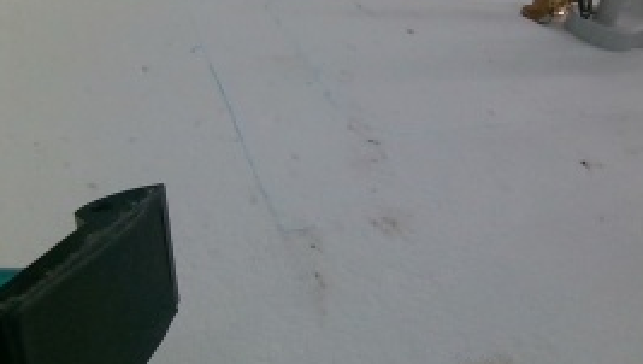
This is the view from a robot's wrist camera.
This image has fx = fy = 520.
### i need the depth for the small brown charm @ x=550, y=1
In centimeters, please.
41.1cm

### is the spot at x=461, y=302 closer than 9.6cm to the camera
nope

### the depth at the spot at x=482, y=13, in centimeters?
41.1cm

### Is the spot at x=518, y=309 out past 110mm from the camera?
yep

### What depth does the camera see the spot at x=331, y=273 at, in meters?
0.184m

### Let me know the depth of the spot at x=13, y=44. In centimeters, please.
26.6cm

